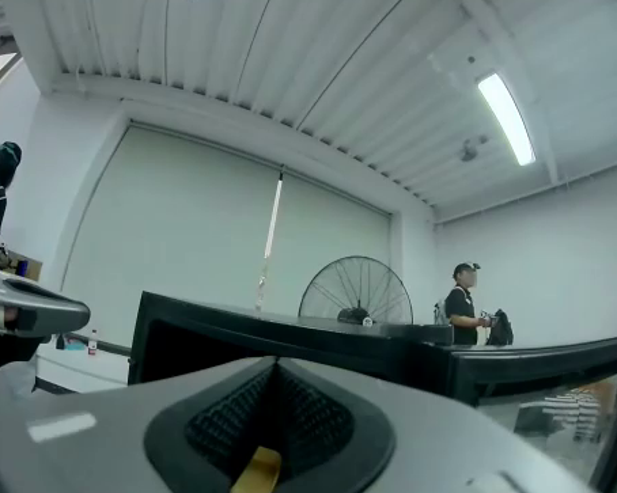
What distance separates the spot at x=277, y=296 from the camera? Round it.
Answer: 7 feet
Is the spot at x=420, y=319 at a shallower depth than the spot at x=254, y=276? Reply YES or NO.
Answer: NO
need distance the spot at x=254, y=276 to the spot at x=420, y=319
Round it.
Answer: 8 feet
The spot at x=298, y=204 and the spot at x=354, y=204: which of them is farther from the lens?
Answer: the spot at x=354, y=204
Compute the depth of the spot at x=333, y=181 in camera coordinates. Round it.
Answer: 9 feet
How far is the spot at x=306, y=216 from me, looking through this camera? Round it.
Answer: 8 feet
